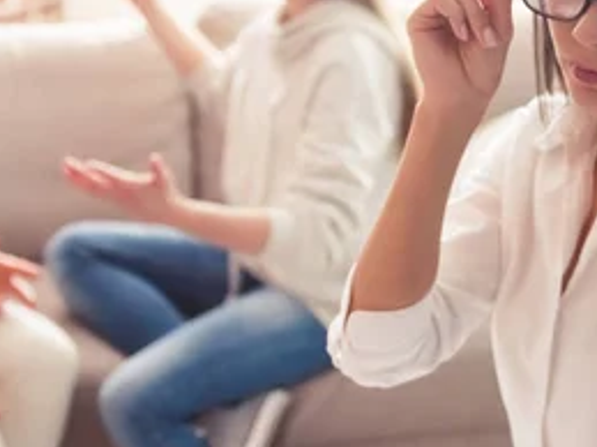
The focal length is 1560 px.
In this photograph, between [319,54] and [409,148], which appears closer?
[409,148]

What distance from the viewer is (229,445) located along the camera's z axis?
2.19 metres

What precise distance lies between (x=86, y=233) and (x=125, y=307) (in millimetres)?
170

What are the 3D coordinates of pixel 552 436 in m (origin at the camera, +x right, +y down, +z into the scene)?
(0.22, 0.18, 1.33)

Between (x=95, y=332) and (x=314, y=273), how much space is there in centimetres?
40

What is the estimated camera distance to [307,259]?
7.20ft

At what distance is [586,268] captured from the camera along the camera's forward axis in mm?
1310

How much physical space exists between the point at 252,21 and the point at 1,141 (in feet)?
1.62

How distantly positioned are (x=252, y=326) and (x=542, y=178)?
897mm

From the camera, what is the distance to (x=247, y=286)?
239 cm

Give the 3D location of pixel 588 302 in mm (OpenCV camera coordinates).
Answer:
(241, 66, 1302)

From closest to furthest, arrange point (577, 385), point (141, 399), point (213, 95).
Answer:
point (577, 385), point (141, 399), point (213, 95)

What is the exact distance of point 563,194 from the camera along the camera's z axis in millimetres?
1361

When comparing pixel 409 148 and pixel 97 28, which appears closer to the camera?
pixel 409 148

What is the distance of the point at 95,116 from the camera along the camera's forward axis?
269cm

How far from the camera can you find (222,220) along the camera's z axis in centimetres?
214

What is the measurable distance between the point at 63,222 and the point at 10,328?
497 mm

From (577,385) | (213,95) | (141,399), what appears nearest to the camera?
(577,385)

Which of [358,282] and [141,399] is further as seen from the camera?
[141,399]

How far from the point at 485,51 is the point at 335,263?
2.99 feet

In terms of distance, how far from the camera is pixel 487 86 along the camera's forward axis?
4.45 ft

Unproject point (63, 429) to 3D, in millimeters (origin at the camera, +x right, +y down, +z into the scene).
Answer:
(-334, 293, 2214)

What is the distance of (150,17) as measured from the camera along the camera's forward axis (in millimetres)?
2621
